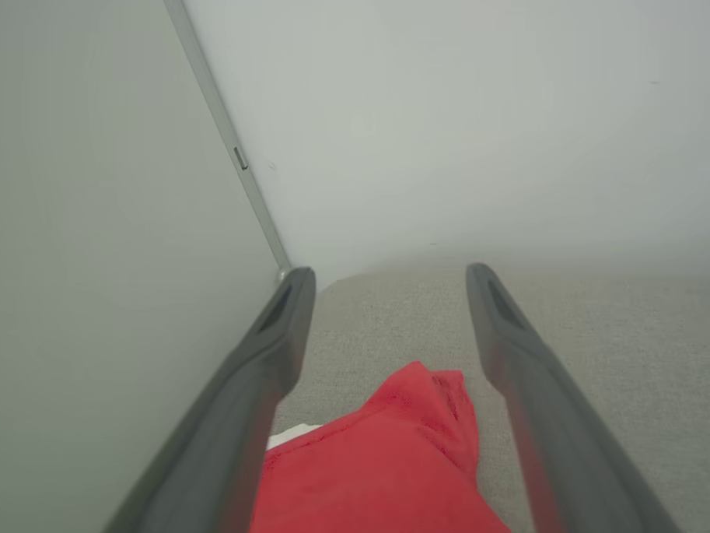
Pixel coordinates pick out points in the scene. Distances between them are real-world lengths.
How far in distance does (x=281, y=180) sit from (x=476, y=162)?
31.8 cm

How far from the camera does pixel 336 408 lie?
0.34 m

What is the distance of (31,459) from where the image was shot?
359 mm

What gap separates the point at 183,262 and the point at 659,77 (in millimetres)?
597

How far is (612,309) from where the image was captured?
1.134ft

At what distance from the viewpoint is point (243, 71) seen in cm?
55.0

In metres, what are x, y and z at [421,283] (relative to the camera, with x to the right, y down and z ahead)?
(0.079, 0.021, 0.453)

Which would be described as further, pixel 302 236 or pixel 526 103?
pixel 302 236

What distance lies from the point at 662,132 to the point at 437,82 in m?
0.28

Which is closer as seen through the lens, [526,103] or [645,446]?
[645,446]

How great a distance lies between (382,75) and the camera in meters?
0.48

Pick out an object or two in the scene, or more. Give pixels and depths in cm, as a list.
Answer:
- grey post [225,129]: 56.1 cm

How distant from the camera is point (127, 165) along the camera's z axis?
43.4 cm

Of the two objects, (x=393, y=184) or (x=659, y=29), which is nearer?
(x=659, y=29)

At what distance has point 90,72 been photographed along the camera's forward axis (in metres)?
0.40

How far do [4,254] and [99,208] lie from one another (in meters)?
0.09

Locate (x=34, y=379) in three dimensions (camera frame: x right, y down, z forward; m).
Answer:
(-0.278, 0.098, 0.363)

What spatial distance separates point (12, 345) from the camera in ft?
1.14
